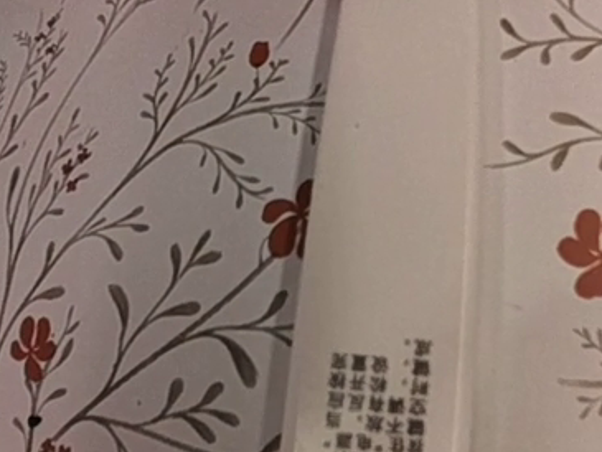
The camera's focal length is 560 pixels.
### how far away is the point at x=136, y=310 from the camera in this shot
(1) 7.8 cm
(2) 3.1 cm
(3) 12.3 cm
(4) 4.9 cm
3

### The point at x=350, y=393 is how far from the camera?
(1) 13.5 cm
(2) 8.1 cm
2

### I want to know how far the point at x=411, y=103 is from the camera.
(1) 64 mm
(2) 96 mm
2

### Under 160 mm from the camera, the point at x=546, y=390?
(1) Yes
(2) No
1

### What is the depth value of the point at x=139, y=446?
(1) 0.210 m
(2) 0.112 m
2

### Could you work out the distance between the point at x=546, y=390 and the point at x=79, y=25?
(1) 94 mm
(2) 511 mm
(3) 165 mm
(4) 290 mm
3

